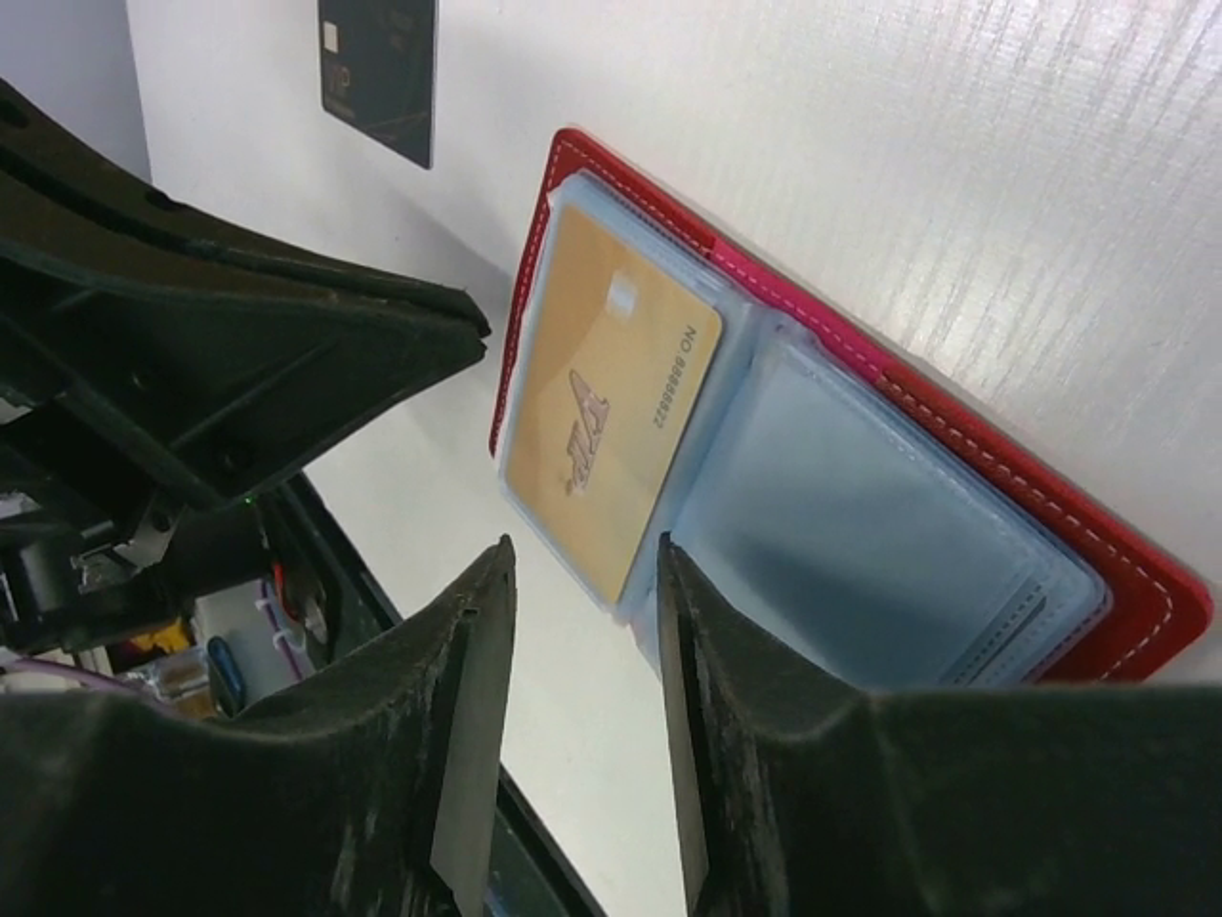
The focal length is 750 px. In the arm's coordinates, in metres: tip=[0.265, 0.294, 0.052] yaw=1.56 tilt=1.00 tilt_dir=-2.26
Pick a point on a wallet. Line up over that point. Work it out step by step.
Wallet: pixel (684, 396)
Going straight down, the gripper lands at: (678, 528)
Error right in the picture ≈ 0.002 m
Error up in the picture ≈ 0.030 m
Picture right, in the arm's axes = (cos(yaw), sin(yaw)) = (cos(1.56), sin(1.56)) = (0.011, 1.000)
Picture up, in the arm's axes = (-sin(yaw), cos(yaw)) = (-1.000, 0.011)
Move = error right * picture right + error up * picture up = 0.002 * (0.011, 1.000) + 0.030 * (-1.000, 0.011) = (-0.030, 0.002) m
Goal = tip + move = (0.265, 0.294) + (-0.030, 0.002) = (0.235, 0.296) m
Length of the move = sqrt((-0.030)^2 + 0.002^2) = 0.030 m
Lined up before moving (within 0.02 m)? 0.030 >= 0.02, so no
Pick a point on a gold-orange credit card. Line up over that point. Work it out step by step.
Gold-orange credit card: pixel (621, 335)
Going straight down, the gripper lands at: (678, 528)
Error right in the picture ≈ -0.017 m
Error up in the picture ≈ 0.041 m
Picture right, in the arm's axes = (cos(yaw), sin(yaw)) = (cos(1.56), sin(1.56)) = (0.011, 1.000)
Picture up, in the arm's axes = (-sin(yaw), cos(yaw)) = (-1.000, 0.011)
Move = error right * picture right + error up * picture up = -0.017 * (0.011, 1.000) + 0.041 * (-1.000, 0.011) = (-0.041, -0.017) m
Goal = tip + move = (0.265, 0.294) + (-0.041, -0.017) = (0.224, 0.277) m
Length of the move = sqrt((-0.041)^2 + (-0.017)^2) = 0.044 m
Lined up before moving (within 0.02 m)? 0.044 >= 0.02, so no
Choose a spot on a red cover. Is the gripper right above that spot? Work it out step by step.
Red cover: pixel (1165, 610)
Going straight down, the gripper lands at: (678, 528)
Error right in the picture ≈ 0.087 m
Error up in the picture ≈ 0.014 m (measured parallel to the ground, though from here the point appears below the landing spot)
Picture right, in the arm's axes = (cos(yaw), sin(yaw)) = (cos(1.56), sin(1.56)) = (0.011, 1.000)
Picture up, in the arm's axes = (-sin(yaw), cos(yaw)) = (-1.000, 0.011)
Move = error right * picture right + error up * picture up = 0.087 * (0.011, 1.000) + 0.014 * (-1.000, 0.011) = (-0.013, 0.087) m
Goal = tip + move = (0.265, 0.294) + (-0.013, 0.087) = (0.252, 0.381) m
Length of the move = sqrt((-0.013)^2 + 0.087^2) = 0.088 m
Lined up (within 0.02 m)? 0.088 >= 0.02, so no
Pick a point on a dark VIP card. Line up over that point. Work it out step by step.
Dark VIP card: pixel (375, 42)
Going straight down, the gripper lands at: (678, 528)
Error right in the picture ≈ -0.147 m
Error up in the picture ≈ 0.120 m
Picture right, in the arm's axes = (cos(yaw), sin(yaw)) = (cos(1.56), sin(1.56)) = (0.011, 1.000)
Picture up, in the arm's axes = (-sin(yaw), cos(yaw)) = (-1.000, 0.011)
Move = error right * picture right + error up * picture up = -0.147 * (0.011, 1.000) + 0.120 * (-1.000, 0.011) = (-0.122, -0.146) m
Goal = tip + move = (0.265, 0.294) + (-0.122, -0.146) = (0.143, 0.148) m
Length of the move = sqrt((-0.122)^2 + (-0.146)^2) = 0.190 m
Lined up before moving (within 0.02 m)? 0.190 >= 0.02, so no
